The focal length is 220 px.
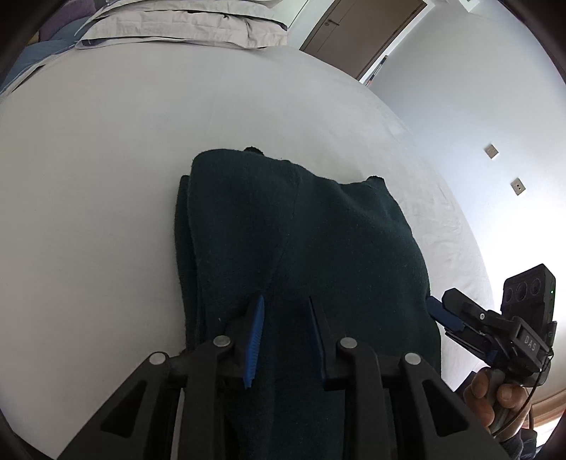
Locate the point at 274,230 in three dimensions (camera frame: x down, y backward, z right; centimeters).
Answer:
(-0.7, -12.5, -0.5)

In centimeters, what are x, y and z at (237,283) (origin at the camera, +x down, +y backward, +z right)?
(2.1, -10.8, -2.3)

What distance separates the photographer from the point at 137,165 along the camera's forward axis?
14.6 centimetres

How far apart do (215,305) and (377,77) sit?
299.8cm

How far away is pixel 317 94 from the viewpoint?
0.45 metres

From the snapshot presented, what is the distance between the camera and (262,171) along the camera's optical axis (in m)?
0.14

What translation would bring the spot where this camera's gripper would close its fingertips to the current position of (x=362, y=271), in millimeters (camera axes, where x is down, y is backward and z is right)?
(-14, -16, 57)

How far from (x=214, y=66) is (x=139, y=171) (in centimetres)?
34.3

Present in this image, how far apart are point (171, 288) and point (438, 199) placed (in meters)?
0.63

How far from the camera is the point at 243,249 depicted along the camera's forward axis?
0.379 ft

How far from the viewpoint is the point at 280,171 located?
14.7 centimetres

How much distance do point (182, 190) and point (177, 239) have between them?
0.139 ft

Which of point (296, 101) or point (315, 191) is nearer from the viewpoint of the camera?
point (315, 191)

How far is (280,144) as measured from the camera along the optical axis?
0.25 metres

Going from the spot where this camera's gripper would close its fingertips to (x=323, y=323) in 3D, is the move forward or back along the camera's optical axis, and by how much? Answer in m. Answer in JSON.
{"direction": "back", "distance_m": 0.041}

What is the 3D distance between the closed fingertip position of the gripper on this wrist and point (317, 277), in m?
0.03

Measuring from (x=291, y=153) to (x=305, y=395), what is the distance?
9.62 inches

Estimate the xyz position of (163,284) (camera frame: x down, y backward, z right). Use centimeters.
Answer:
(2.6, -11.8, -7.4)

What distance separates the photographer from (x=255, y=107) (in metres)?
0.28

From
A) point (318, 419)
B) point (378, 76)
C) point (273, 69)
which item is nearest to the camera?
point (318, 419)

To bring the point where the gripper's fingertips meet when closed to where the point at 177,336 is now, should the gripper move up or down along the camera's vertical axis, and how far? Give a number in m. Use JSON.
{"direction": "down", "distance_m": 0.020}

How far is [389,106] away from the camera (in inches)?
69.68

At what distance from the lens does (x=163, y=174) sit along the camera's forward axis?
155 millimetres

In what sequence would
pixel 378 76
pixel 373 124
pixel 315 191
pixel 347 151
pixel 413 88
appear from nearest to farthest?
pixel 315 191 < pixel 347 151 < pixel 373 124 < pixel 413 88 < pixel 378 76

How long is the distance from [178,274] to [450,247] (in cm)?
48.9

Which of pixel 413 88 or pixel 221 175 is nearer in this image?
pixel 221 175

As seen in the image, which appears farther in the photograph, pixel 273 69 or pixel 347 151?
pixel 273 69
